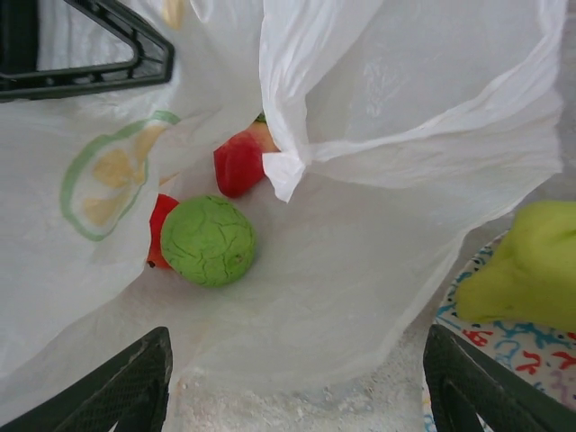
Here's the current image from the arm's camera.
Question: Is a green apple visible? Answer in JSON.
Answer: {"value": true}

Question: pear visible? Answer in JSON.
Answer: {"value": true}

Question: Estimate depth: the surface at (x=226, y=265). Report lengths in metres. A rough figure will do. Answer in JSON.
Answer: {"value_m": 0.25}

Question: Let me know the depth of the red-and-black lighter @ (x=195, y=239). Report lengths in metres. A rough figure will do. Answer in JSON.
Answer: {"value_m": null}

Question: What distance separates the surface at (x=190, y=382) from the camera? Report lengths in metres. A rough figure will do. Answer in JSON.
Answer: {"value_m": 0.27}

